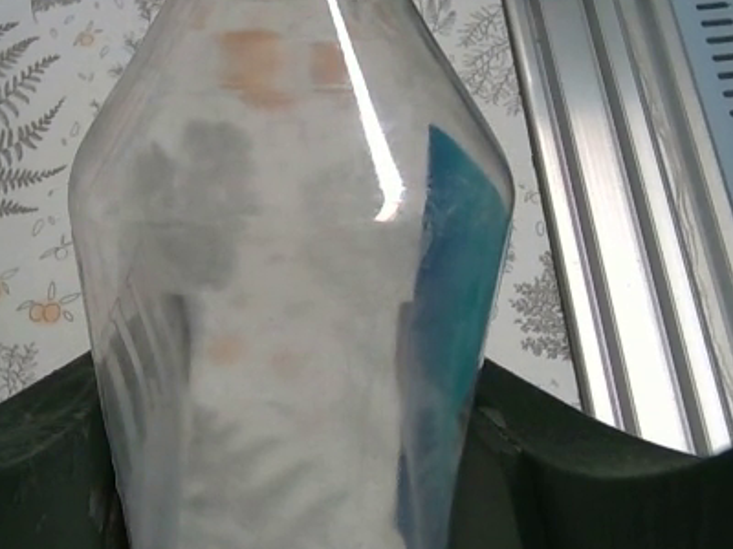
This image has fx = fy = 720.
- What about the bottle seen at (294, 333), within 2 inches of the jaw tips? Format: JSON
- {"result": false}
